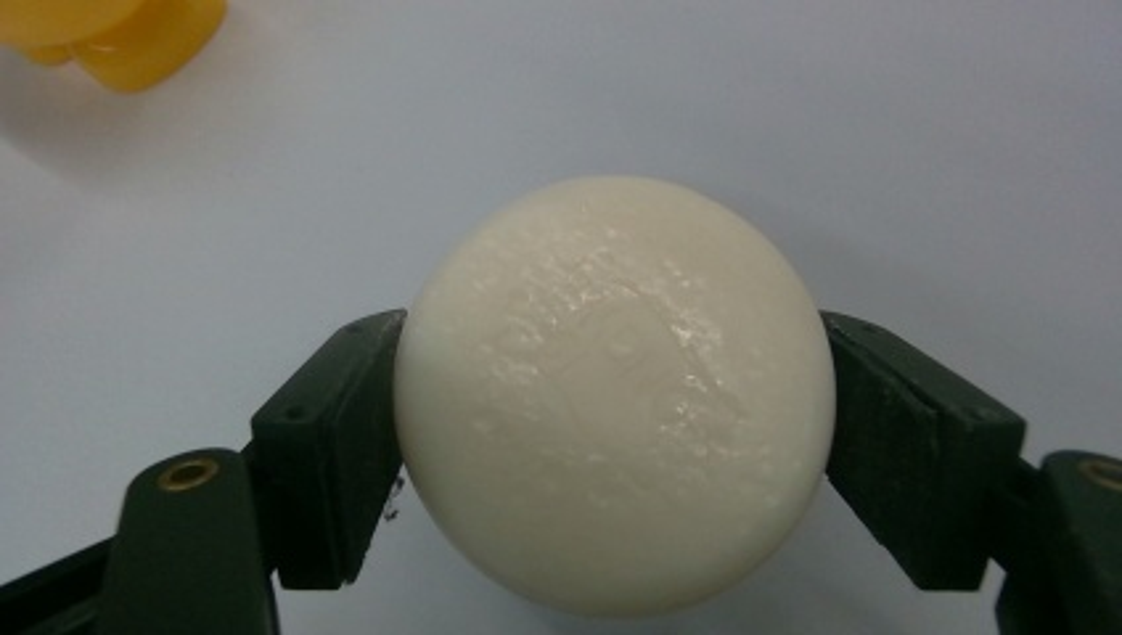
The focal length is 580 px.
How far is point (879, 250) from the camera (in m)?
0.134
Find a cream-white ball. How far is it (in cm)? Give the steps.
Location: (612, 390)
Edges: (462, 552), (771, 243)
Apparent span = sqrt((771 - 462)**2 + (552 - 243)**2) = 437 px
Real span ~ 6.3 cm
Depth = focal length * real span / apparent span = 580 * 6.3 / 437 = 8.4 cm
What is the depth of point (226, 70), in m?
0.188
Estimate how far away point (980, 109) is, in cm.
13.8
